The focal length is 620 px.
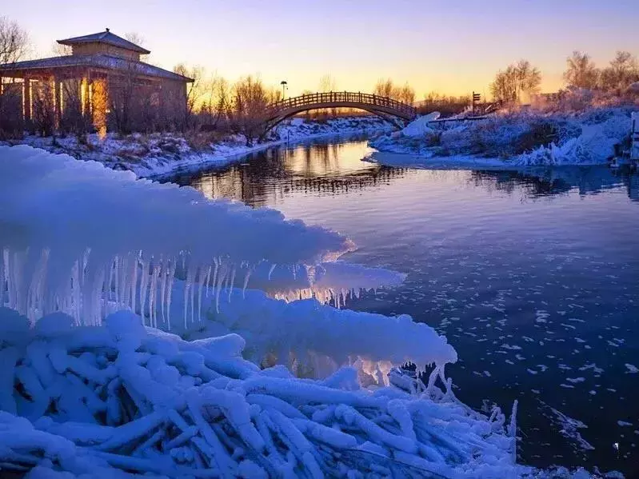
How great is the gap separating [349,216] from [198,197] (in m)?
11.9

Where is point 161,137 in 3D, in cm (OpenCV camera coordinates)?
(-996, -644, 3910)

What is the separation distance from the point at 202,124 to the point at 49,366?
53.9 metres

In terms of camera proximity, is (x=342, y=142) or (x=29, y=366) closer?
(x=29, y=366)

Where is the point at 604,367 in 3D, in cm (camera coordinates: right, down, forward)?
(287, 129, 626)

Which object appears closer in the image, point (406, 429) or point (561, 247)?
point (406, 429)

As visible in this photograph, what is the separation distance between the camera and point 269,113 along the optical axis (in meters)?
64.5

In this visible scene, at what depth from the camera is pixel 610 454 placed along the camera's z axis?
4721 mm

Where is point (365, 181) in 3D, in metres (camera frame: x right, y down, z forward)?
(1.78, -2.24, 24.23)

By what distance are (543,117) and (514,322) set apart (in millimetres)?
33173

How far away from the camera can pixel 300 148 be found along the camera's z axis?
56.9m

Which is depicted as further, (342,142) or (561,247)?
(342,142)

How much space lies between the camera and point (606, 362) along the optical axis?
6.36 metres

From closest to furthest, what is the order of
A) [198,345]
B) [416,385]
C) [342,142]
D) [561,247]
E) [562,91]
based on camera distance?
[198,345], [416,385], [561,247], [562,91], [342,142]

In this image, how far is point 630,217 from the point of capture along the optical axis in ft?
46.9

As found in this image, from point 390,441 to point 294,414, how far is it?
47 cm

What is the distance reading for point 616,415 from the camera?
531 cm

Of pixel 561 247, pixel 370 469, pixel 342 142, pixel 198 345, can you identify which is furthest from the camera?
pixel 342 142

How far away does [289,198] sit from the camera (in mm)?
19563

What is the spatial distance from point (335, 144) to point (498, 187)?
145ft

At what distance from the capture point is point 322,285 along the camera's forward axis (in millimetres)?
5035

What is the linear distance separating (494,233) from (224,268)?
10.2 metres

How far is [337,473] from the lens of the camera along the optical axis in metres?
2.77
